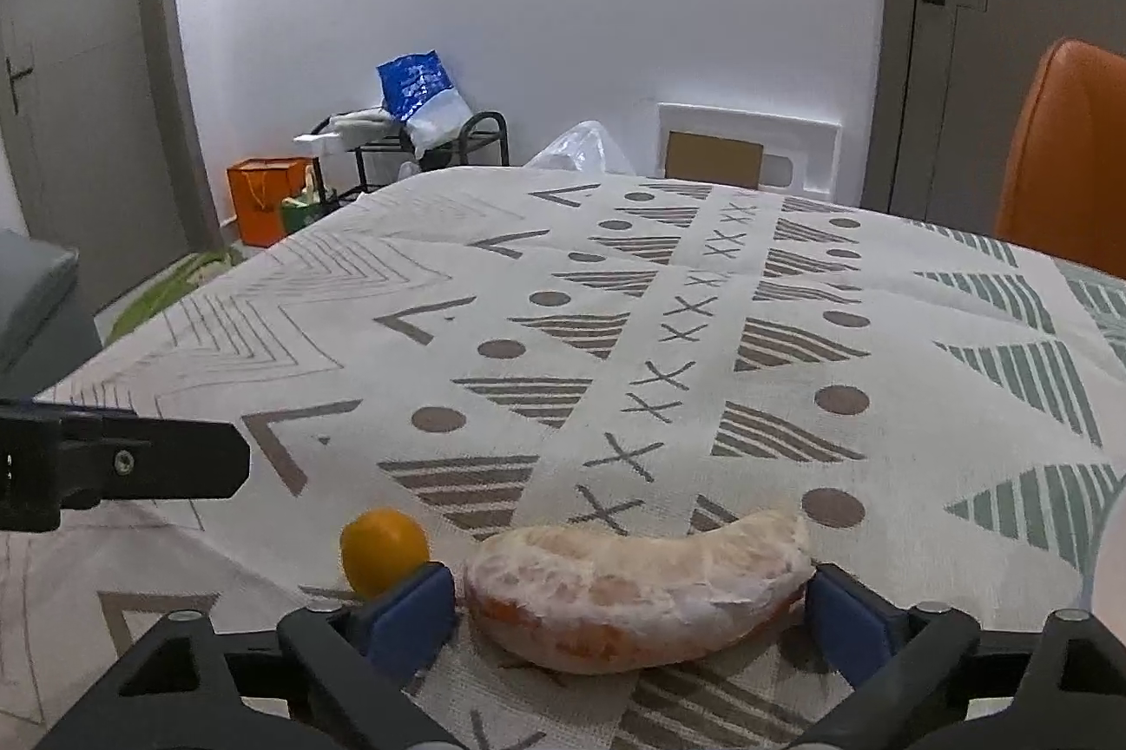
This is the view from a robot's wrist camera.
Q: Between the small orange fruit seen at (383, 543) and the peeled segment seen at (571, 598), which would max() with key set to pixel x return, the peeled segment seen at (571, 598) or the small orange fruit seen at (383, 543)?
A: the peeled segment
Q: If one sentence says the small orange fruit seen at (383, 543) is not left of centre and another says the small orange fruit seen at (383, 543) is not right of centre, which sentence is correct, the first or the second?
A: the second
